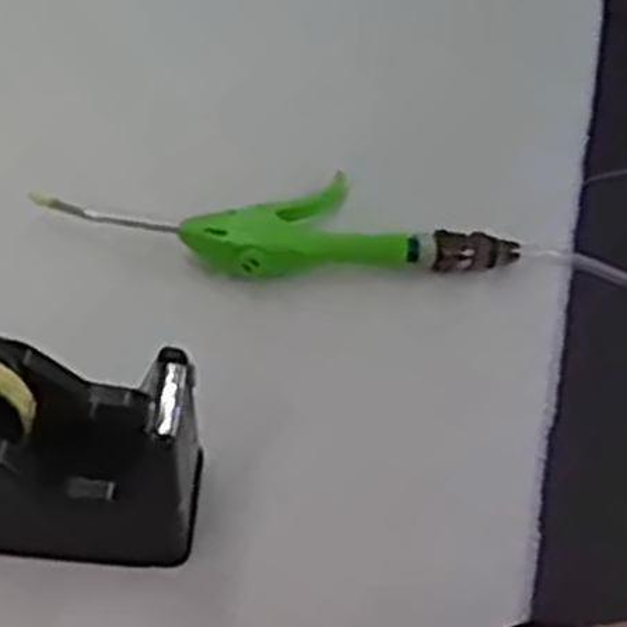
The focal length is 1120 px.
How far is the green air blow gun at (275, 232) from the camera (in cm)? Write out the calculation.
Edges: (33, 195), (520, 253)
Actual size ≈ 28.6 cm
Apparent size = √((520 − 33)² + (253 − 195)²) = 490 px
Depth = focal length × actual size ÷ apparent size = 1120 × 28.6 ÷ 490 = 65.4 cm
